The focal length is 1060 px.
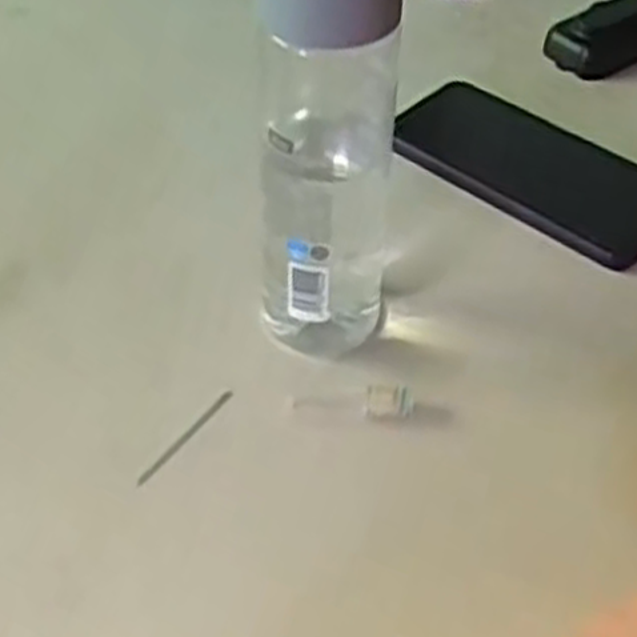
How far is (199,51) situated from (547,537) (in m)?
0.441

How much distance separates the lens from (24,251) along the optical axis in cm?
55.2

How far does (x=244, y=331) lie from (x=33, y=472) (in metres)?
0.120

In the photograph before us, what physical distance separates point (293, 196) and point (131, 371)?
0.117 meters

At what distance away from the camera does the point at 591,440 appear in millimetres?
468

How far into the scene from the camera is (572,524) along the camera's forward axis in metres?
0.435

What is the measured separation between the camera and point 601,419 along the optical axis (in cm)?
47.8

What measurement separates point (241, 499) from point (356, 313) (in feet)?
0.388

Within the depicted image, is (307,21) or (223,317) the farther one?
(223,317)

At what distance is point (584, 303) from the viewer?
1.732ft

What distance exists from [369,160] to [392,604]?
0.191 meters

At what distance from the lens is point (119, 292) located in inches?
20.45

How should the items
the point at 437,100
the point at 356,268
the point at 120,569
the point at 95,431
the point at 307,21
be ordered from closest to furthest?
the point at 307,21
the point at 120,569
the point at 95,431
the point at 356,268
the point at 437,100

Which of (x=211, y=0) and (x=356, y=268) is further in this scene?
(x=211, y=0)

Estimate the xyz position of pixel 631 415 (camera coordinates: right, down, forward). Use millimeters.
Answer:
(142, 44, 481)

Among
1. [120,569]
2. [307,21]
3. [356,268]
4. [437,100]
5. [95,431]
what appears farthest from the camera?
[437,100]

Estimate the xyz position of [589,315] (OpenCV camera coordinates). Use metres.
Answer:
(0.134, -0.002, 0.522)

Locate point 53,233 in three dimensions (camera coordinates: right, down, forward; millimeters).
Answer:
(-141, -45, 563)

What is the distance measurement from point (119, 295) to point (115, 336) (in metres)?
0.028

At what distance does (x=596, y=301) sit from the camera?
20.86 inches

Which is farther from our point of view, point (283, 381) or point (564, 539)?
point (283, 381)

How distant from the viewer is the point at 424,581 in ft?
1.387

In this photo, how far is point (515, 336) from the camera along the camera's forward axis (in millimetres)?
512
